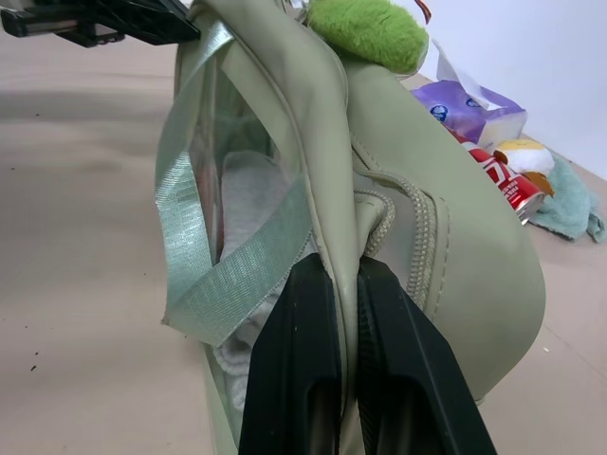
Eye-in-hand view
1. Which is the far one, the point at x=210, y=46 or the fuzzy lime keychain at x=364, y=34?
the point at x=210, y=46
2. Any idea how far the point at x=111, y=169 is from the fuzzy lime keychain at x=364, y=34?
25.6 centimetres
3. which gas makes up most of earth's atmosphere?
nitrogen
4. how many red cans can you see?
there's one red can.
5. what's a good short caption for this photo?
robot gripper pinching a pale green bag
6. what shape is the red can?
a cylinder
